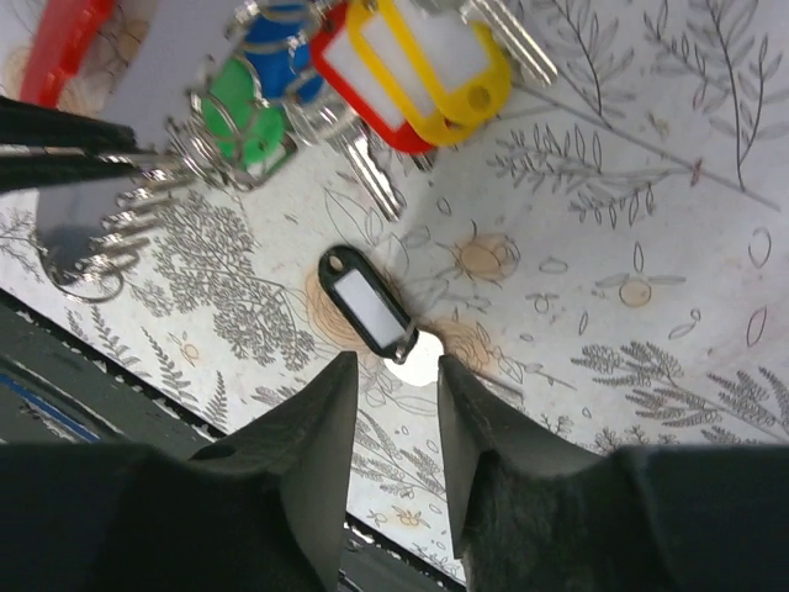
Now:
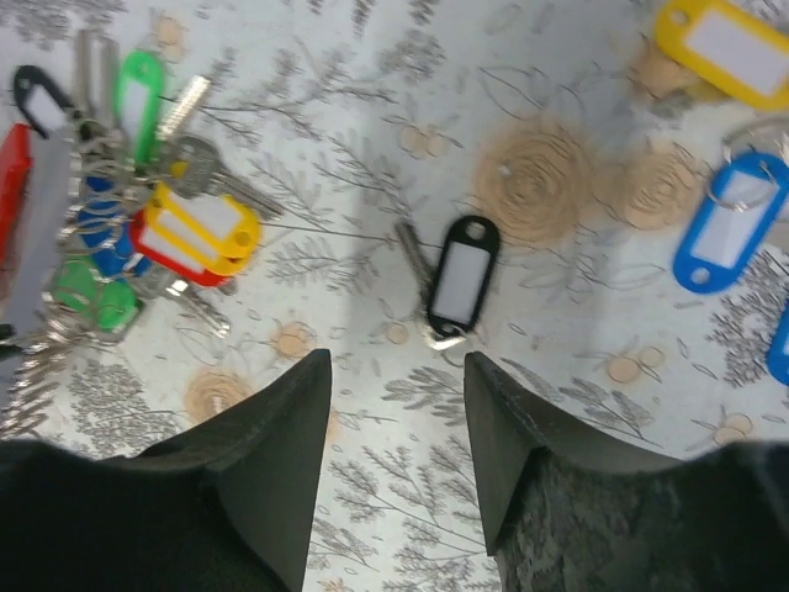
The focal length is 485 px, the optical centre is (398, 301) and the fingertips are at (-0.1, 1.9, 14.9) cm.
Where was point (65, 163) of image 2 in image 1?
out of view
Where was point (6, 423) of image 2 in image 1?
[92, 259]
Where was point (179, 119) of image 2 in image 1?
out of view
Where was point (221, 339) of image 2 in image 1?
[383, 222]
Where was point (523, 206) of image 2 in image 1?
out of view
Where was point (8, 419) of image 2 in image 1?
[95, 254]
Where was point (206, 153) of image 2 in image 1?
out of view
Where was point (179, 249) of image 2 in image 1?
[377, 83]
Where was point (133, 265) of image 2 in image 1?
[299, 86]
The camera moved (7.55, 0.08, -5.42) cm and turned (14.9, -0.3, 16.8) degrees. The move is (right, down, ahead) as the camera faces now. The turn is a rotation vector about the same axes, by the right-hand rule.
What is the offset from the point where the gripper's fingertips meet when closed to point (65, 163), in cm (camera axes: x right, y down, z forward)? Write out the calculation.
Same point in image 1: out of view, so can't triangulate
Depth by eye ≈ 17.9 cm
Right of the camera ≈ -12.5 cm
Down from the camera ≈ -5.2 cm
From the fingertips = (right, down, depth) − fingertips = (-12.5, -5.2, 17.9) − (-0.1, 1.9, 14.9) = (-12.4, -7.1, 3.0) cm
Between the fingers? no
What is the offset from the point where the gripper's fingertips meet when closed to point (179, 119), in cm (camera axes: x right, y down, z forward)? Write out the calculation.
Same point in image 1: out of view, so can't triangulate
Depth by eye ≈ 19.4 cm
Right of the camera ≈ -8.9 cm
Down from the camera ≈ -7.4 cm
From the fingertips = (right, down, depth) − fingertips = (-8.9, -7.4, 19.4) − (-0.1, 1.9, 14.9) = (-8.8, -9.3, 4.5) cm
Between the fingers? no
